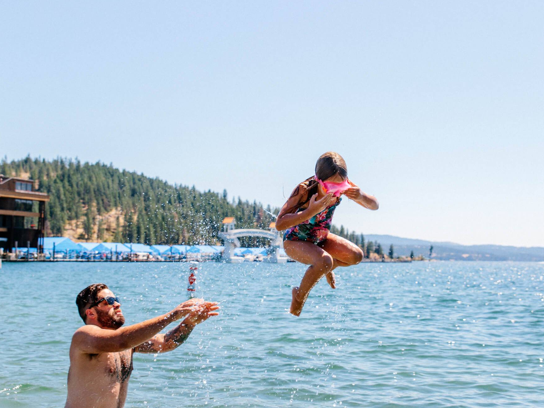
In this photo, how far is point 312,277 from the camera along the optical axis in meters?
6.41

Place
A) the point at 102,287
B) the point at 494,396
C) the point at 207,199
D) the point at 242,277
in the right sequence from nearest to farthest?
the point at 102,287
the point at 494,396
the point at 207,199
the point at 242,277

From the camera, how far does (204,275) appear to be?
4002 centimetres

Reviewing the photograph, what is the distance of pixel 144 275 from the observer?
53.3 meters

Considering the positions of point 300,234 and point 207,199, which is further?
point 207,199

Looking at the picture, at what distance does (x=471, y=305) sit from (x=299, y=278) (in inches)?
911

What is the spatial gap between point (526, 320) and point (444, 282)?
43.7 metres

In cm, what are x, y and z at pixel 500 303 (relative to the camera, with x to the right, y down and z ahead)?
(1551, 676, 3584)

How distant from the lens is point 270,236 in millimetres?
12802

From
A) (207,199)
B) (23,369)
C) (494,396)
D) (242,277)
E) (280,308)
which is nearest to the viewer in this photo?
(494,396)

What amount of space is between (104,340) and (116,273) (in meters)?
55.8

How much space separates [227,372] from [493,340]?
417 inches

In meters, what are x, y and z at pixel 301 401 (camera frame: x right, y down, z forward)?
(0.59, 4.00, 10.86)

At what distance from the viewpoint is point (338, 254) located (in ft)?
22.7

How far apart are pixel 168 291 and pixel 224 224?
19.8 m

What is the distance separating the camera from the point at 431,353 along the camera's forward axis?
16030mm

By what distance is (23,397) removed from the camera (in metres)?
10.9

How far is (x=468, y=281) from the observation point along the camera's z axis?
7217cm

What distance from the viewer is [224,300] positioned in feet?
72.6

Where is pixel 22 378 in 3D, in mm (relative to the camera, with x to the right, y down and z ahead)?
(-5569, 3912, 12351)

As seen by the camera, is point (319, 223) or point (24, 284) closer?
point (319, 223)

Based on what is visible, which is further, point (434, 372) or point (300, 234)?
point (434, 372)

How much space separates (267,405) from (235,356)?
422 centimetres
